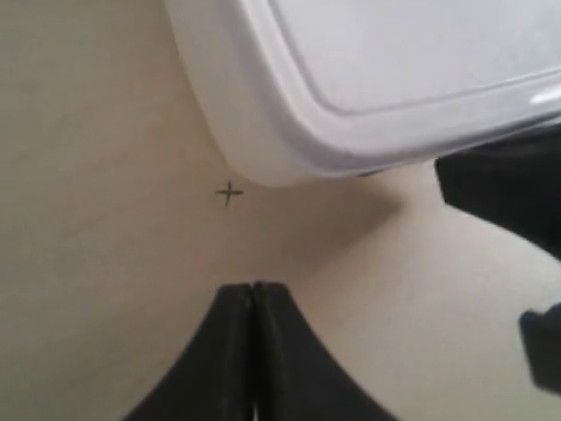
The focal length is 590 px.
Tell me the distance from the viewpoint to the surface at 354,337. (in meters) 0.229 meters.
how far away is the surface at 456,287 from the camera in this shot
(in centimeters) 25.4 centimeters.
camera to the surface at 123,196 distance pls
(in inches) 7.9 inches.
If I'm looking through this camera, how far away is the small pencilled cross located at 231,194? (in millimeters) 219 millimeters.
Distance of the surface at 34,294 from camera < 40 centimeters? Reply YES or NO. YES.
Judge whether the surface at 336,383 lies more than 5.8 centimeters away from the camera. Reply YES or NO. YES.
